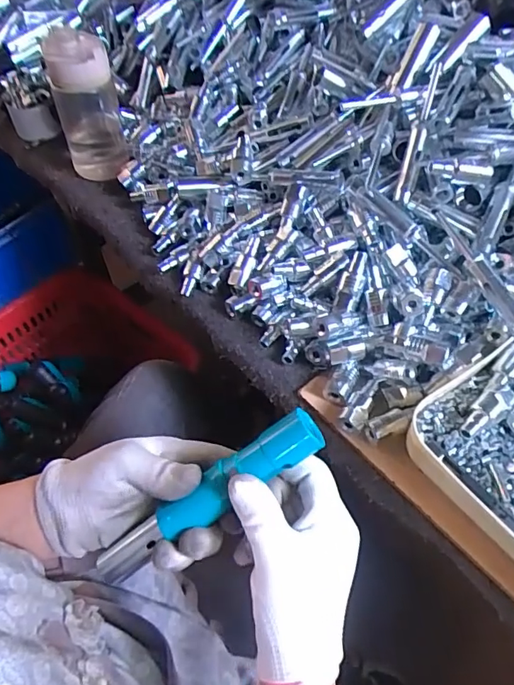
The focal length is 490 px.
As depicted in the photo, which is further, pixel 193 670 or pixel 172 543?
pixel 193 670

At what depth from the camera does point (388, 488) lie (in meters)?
0.397

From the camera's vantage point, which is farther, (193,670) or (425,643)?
(425,643)

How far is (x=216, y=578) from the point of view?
30.07 inches

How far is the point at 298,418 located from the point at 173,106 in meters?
0.519

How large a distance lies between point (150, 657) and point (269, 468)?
219mm

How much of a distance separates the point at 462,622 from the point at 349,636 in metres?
0.171

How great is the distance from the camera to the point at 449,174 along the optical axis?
43.0cm

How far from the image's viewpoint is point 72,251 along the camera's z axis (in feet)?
3.425

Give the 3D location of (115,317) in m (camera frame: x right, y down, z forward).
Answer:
(-0.318, -0.057, 1.110)

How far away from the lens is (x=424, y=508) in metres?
0.378

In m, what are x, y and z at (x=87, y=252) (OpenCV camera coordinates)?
(-0.358, -0.190, 1.041)

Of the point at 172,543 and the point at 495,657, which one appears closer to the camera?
the point at 172,543

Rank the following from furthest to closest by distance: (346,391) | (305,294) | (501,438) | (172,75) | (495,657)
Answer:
(495,657)
(172,75)
(305,294)
(346,391)
(501,438)

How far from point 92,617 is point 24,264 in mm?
878

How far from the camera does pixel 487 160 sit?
437 millimetres

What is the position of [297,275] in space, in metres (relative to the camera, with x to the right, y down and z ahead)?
(0.039, -0.064, 0.473)

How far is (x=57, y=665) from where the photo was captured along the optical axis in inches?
10.02

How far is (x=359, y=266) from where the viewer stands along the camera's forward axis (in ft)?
1.426

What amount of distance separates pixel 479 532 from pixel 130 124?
25.69 inches

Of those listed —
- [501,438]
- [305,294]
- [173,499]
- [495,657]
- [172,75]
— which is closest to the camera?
[173,499]

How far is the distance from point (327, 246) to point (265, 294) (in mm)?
74

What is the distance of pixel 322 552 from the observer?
0.301 meters
